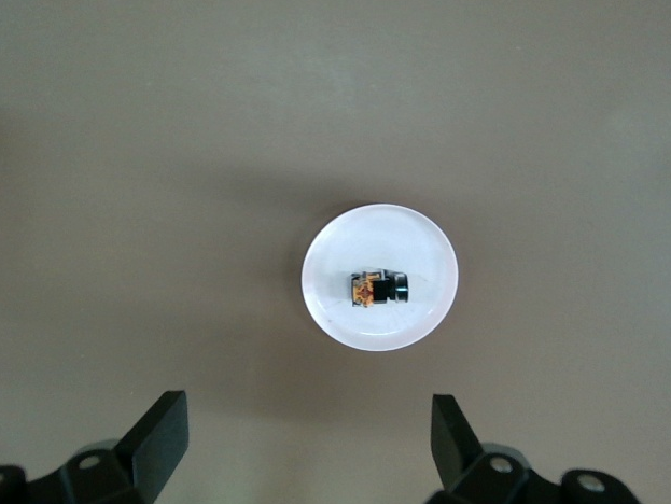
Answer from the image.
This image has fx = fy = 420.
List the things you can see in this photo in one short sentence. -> A round white plate, a small black and orange object, and two black gripper fingers are in view.
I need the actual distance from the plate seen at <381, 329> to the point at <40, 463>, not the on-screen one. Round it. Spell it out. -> fifty-two centimetres
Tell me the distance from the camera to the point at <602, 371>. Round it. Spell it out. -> fifty-five centimetres
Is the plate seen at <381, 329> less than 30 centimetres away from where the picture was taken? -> nope
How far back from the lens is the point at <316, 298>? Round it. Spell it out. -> fifty-one centimetres
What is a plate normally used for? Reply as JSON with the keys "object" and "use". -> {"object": "plate", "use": "holding or serving food"}
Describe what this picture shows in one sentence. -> Seen from above, a small black and orange object lies on a round white plate on a plain greyish surface, with two black gripper fingers at the bottom of the view.
